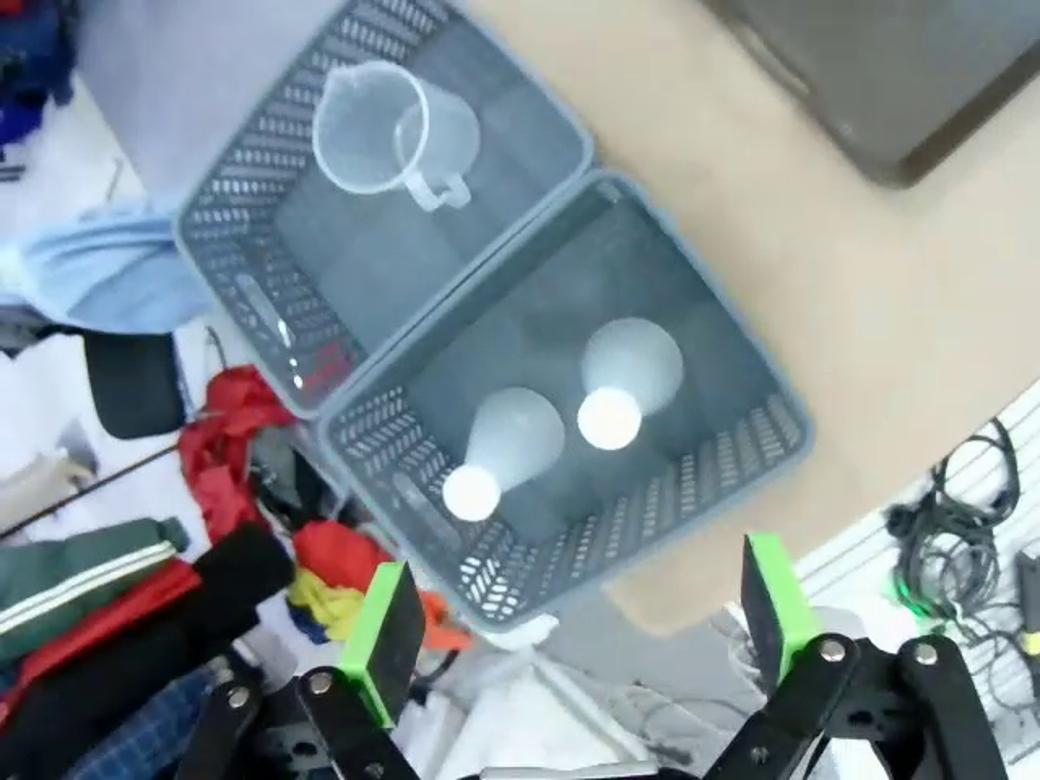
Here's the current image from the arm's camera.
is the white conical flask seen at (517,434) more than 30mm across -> Yes
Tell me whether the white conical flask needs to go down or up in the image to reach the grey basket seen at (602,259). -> up
